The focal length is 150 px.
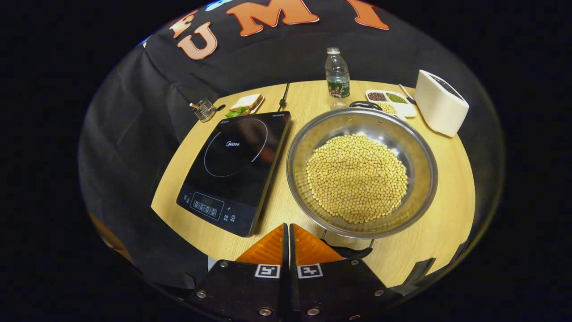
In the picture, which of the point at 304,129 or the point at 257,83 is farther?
the point at 257,83

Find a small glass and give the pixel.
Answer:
[205,110]

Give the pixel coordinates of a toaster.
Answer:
(440, 103)

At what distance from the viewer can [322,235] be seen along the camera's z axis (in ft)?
0.710

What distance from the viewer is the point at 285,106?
1.529 ft

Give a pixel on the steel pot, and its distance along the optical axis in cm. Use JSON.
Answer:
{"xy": [362, 172], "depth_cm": 24.1}

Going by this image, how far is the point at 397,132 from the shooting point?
22.3cm

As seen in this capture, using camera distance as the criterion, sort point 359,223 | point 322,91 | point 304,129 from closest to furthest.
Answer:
point 359,223 → point 304,129 → point 322,91

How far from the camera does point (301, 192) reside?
213mm

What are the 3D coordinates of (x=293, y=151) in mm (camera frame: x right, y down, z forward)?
(12, -26, 250)

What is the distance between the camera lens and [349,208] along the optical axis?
21.1cm

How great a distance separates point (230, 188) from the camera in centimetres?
26.5

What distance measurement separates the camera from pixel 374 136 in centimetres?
26.8

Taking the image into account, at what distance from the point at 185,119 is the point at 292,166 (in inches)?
38.23

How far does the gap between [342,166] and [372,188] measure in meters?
0.076

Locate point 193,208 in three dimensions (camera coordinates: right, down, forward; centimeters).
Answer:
(-21.1, 11.2, 26.0)

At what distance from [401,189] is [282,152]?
27.9cm

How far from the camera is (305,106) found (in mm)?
438

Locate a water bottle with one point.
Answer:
[337,78]

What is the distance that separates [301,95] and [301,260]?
555 millimetres

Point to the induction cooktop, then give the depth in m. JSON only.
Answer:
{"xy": [237, 169], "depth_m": 0.289}

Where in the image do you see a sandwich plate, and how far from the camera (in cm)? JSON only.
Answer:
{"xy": [245, 103], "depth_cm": 47.0}

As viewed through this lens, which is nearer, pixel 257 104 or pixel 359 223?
pixel 359 223
